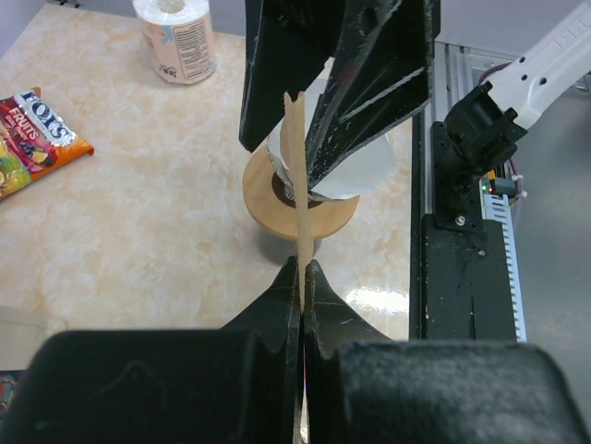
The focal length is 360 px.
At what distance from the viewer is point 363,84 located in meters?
0.165

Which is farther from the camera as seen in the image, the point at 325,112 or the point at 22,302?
the point at 22,302

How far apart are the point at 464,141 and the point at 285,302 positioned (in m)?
0.429

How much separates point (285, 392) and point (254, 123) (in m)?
0.167

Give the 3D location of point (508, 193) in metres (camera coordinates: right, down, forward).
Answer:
(0.320, -0.044, 0.550)

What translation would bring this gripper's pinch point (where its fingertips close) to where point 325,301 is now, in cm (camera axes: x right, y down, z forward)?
(0.6, 0.2, -5.2)

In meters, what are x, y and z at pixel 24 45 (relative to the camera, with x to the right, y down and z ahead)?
(-0.480, -0.307, 0.622)

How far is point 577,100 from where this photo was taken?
25.94 inches

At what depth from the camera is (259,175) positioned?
0.366 meters

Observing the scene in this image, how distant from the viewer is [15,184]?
47.6 cm

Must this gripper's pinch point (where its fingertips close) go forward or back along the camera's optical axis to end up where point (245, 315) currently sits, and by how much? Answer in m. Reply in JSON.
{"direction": "back", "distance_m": 0.061}

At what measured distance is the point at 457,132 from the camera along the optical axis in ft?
1.501

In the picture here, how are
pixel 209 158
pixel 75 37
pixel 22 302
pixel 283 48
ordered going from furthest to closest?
pixel 75 37 → pixel 209 158 → pixel 22 302 → pixel 283 48

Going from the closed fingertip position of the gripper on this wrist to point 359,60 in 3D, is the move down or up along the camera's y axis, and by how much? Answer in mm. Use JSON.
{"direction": "up", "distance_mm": 86}

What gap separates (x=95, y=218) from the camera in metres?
0.485

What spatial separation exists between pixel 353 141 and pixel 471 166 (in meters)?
0.363

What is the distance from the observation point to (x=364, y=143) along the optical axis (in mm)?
190

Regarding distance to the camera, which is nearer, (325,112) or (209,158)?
(325,112)

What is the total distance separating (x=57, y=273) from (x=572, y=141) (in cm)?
81.4

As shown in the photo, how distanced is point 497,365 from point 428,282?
0.474 m

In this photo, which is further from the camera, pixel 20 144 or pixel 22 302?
pixel 20 144

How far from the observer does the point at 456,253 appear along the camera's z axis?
496 mm

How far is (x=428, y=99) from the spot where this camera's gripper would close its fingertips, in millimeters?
109

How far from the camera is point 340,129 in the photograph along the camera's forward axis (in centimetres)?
17.1

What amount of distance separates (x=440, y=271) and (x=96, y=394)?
500mm

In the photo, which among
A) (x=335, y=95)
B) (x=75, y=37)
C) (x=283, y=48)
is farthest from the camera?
(x=75, y=37)

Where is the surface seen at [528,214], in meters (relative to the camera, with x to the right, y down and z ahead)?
(0.343, -0.013, 0.537)
